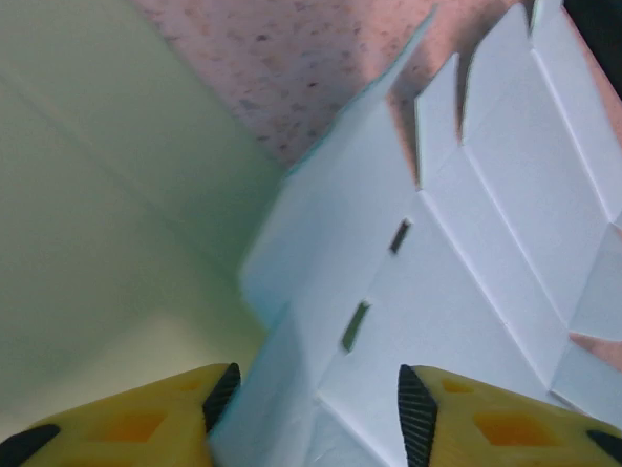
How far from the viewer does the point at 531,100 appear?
0.24 metres

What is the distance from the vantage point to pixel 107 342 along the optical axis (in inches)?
4.28

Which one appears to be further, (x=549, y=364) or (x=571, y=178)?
(x=571, y=178)

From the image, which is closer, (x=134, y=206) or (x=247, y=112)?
(x=134, y=206)

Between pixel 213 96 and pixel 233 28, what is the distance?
2.6 cm

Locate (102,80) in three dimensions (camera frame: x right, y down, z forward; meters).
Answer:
(-0.057, -0.042, 0.112)

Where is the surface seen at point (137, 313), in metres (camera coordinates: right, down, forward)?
(-0.048, 0.022, 0.113)

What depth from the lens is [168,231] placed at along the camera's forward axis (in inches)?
4.69

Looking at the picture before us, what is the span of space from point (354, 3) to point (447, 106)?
6.3 centimetres

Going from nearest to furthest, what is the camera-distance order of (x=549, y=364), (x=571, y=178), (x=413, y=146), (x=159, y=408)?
(x=159, y=408), (x=413, y=146), (x=549, y=364), (x=571, y=178)

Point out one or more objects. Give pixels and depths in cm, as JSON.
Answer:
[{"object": "blue paper box", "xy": [483, 300], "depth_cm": 20.3}]

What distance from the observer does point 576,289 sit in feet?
0.85

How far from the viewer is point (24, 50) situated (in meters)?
0.10

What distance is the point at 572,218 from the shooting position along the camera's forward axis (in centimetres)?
26.2

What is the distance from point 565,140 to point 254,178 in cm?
23.0

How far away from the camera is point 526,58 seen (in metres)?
0.24

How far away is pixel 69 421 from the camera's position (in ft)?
0.21

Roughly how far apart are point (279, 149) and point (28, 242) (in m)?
0.08
